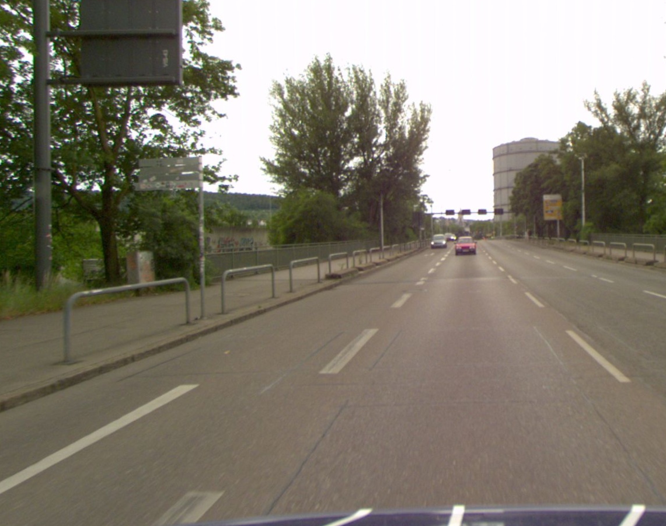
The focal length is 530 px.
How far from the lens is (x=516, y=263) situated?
26.2 metres

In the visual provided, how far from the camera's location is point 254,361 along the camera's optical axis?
27.0 ft

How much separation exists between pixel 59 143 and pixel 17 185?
320 cm

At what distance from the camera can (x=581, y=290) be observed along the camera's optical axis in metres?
13.6

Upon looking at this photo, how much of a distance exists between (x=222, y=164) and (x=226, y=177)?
1.72 meters

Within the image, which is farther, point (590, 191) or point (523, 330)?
point (590, 191)

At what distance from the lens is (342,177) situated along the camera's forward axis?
6178 centimetres

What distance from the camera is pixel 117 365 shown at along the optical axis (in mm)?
8321

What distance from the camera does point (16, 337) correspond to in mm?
10926

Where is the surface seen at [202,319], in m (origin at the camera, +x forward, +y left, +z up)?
(11.36, 2.35, -1.07)

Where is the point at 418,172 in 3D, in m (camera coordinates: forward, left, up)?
(55.75, -9.46, 9.65)

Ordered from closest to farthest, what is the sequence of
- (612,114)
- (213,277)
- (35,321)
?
(35,321)
(213,277)
(612,114)

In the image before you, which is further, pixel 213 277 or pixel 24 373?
pixel 213 277

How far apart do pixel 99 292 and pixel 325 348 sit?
477 inches

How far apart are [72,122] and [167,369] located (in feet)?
48.4

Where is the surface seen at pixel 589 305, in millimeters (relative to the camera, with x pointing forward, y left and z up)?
(10735, -5644, -956)

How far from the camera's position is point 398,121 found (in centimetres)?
5423

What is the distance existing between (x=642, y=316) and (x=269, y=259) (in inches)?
754

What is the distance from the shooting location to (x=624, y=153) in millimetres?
49023

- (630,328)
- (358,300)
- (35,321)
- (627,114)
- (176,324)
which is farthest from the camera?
(627,114)

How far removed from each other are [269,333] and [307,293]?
587 centimetres

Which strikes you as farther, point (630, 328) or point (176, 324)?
point (176, 324)

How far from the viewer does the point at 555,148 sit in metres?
58.0
